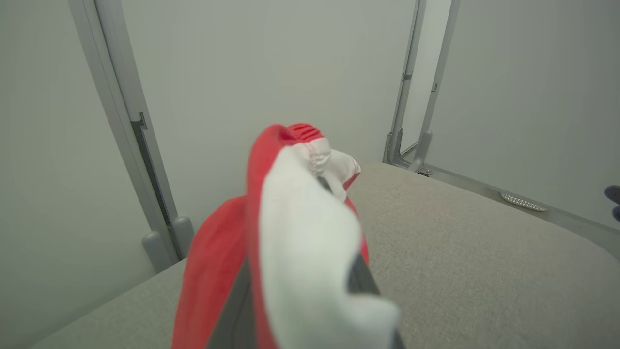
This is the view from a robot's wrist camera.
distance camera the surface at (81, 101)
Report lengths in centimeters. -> ~36.5 centimeters
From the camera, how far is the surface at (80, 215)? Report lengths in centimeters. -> ~41.9 centimeters
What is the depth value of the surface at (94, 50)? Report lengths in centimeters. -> ~35.4 centimeters
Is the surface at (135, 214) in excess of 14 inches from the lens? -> yep
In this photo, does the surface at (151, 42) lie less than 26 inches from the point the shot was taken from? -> yep
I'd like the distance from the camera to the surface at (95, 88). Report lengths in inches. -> ~14.6 inches
